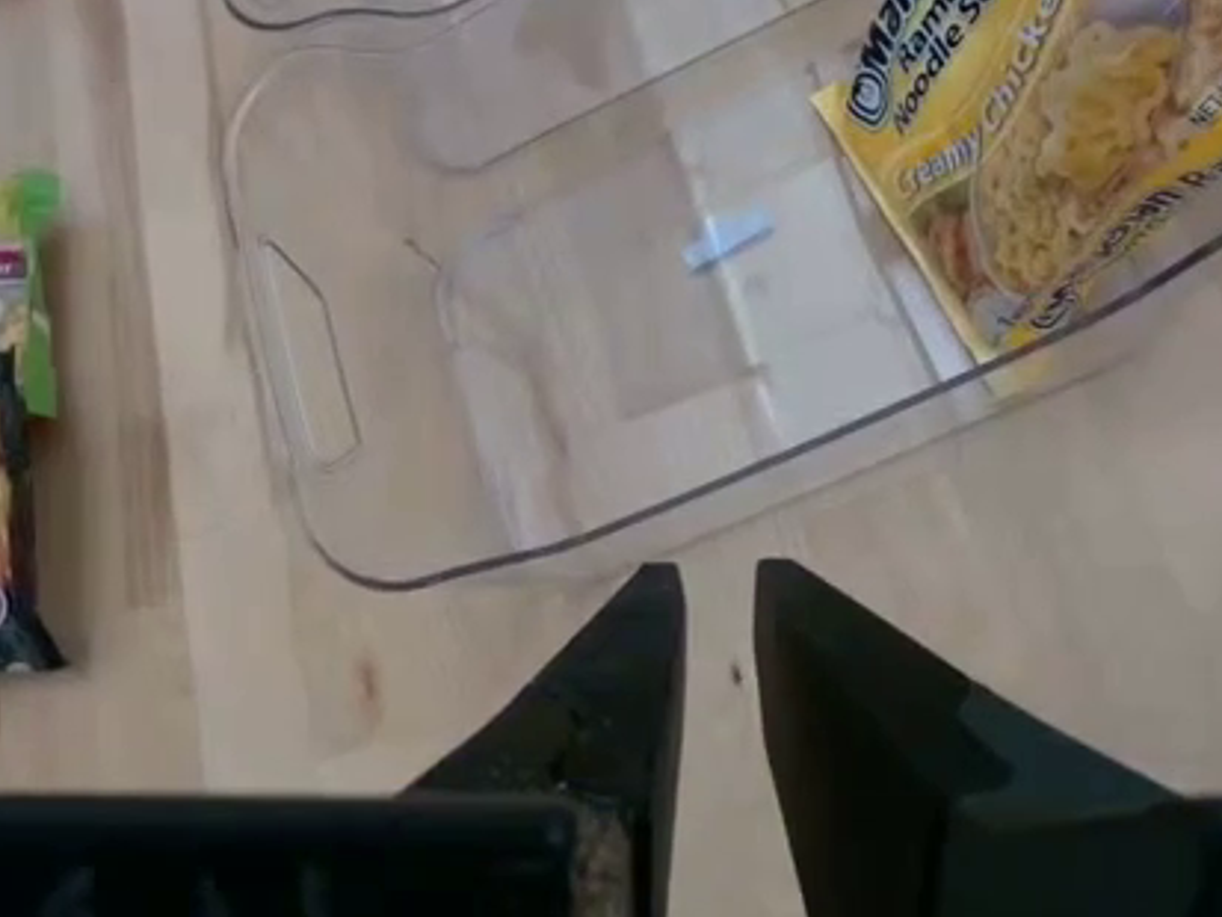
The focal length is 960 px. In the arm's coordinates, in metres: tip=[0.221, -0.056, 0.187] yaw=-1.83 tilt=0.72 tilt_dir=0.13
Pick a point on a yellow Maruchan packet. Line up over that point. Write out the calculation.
Yellow Maruchan packet: pixel (1051, 105)
Going straight down, the gripper lands at: (862, 685)
Offset right in the image: about 0.062 m
Offset up in the image: about 0.136 m
Image right, in the arm's axes = (cos(yaw), sin(yaw)) = (cos(-1.83), sin(-1.83)) = (-0.256, -0.967)
Image up, in the arm's axes = (-sin(yaw), cos(yaw)) = (0.967, -0.256)
Move = offset right * image right + offset up * image up = 0.062 * (-0.256, -0.967) + 0.136 * (0.967, -0.256) = (0.116, -0.095) m
Target = tip + move = (0.221, -0.056) + (0.116, -0.095) = (0.337, -0.151) m
Distance to move = sqrt(0.116^2 + (-0.095)^2) = 0.150 m
Already lined up (within 0.02 m)? 0.150 >= 0.02, so no
